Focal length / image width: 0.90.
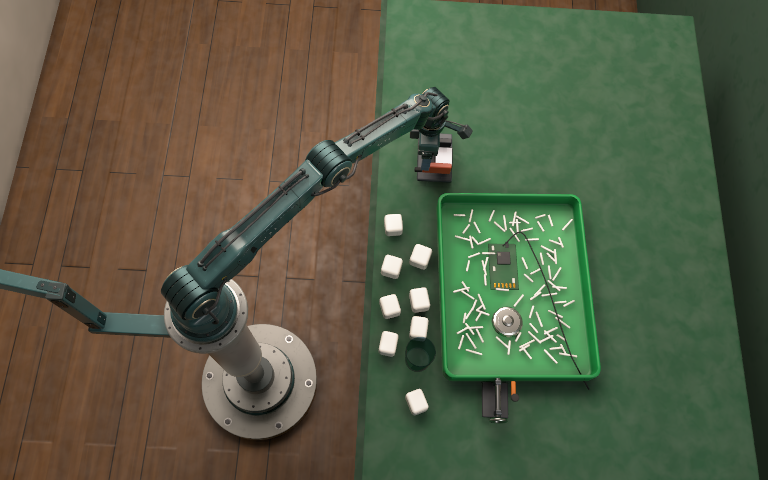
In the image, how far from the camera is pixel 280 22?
9.408ft

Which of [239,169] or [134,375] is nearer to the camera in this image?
[134,375]

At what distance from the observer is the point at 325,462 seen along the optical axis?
7.389ft

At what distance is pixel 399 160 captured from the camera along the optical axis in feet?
5.921

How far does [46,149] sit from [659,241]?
2.190 metres

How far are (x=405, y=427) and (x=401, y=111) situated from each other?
0.703 m

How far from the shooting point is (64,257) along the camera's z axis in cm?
247.0

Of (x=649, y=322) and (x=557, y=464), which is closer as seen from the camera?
(x=557, y=464)

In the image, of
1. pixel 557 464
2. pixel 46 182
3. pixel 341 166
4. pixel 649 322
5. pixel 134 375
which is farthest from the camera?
pixel 46 182

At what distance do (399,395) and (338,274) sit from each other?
3.108 feet

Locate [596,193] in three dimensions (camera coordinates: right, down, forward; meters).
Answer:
(0.551, -0.121, 1.791)

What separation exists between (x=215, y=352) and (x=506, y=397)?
68.0 cm

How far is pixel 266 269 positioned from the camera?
2.481 m

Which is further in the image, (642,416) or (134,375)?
(134,375)

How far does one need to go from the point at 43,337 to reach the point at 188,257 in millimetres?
549

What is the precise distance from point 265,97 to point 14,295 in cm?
116.5

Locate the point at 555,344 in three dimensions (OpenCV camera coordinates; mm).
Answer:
(407, 248, 1638)

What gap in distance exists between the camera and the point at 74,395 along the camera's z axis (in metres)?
2.299

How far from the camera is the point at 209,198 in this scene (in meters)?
2.572

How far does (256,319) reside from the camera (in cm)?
241.4

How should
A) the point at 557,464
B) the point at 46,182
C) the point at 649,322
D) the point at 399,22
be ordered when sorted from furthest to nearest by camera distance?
the point at 46,182 → the point at 399,22 → the point at 649,322 → the point at 557,464

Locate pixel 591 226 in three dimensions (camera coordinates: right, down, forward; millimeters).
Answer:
(528, -34, 1757)

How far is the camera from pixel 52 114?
2675 mm
